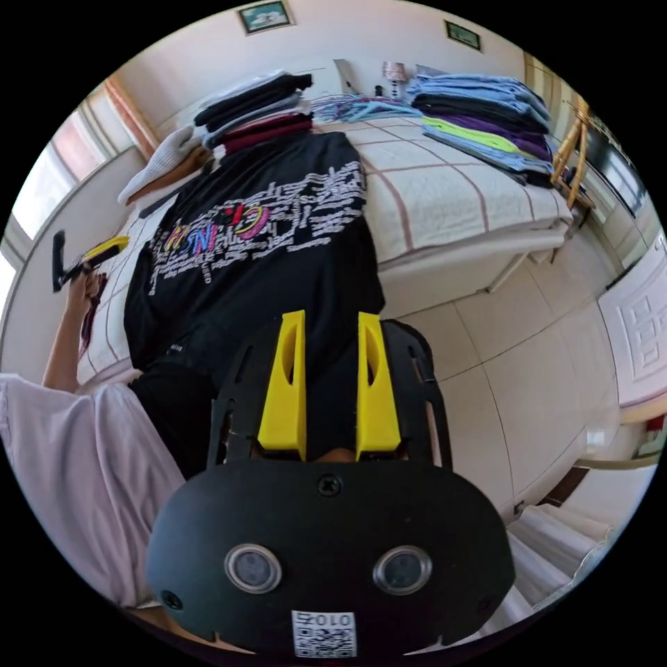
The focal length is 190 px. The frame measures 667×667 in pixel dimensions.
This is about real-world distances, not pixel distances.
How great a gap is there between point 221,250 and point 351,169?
25.2cm

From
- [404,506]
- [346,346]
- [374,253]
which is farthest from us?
[374,253]

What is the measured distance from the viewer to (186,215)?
1.015 feet

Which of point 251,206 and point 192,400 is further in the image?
point 251,206

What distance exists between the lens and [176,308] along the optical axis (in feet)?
0.895

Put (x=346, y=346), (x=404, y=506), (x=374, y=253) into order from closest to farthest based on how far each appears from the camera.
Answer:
(x=404, y=506)
(x=346, y=346)
(x=374, y=253)

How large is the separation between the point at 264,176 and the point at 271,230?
191mm

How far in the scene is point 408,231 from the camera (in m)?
0.271

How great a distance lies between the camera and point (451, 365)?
66.7 cm

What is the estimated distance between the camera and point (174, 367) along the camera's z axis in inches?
9.38

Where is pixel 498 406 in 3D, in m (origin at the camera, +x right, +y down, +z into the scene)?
(0.660, 0.262, 0.580)

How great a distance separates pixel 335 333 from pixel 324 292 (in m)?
0.050

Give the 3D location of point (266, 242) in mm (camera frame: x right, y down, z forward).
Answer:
(-95, -141, 255)

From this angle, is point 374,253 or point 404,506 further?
point 374,253

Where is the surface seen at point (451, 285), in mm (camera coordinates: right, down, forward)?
(365, -163, 516)

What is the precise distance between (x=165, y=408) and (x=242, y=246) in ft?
0.868

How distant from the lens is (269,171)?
1.019ft

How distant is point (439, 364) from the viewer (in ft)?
2.218

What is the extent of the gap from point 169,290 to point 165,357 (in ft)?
0.385

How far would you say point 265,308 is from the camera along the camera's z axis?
0.235 m

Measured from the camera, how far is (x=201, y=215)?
0.296 metres

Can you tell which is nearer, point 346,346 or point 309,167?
point 346,346

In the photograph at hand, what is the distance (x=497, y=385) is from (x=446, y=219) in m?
0.702
